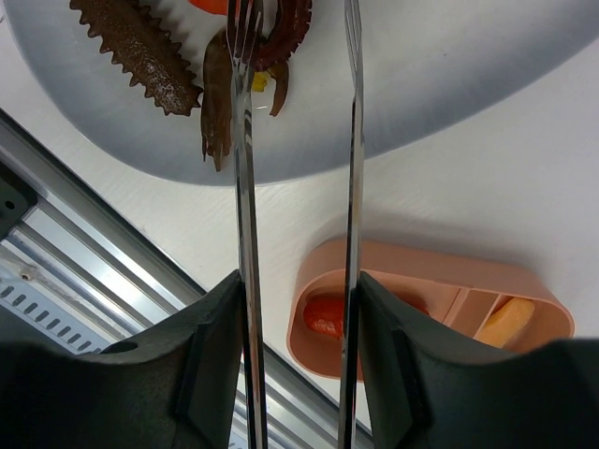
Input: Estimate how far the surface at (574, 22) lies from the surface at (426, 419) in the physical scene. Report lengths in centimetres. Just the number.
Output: 19.6
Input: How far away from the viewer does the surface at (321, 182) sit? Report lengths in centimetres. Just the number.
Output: 24.0
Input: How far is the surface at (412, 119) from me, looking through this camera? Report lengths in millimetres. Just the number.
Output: 193
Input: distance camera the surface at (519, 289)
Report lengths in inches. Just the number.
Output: 9.1
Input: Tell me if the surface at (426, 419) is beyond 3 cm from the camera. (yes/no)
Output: yes
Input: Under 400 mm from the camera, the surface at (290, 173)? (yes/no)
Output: yes
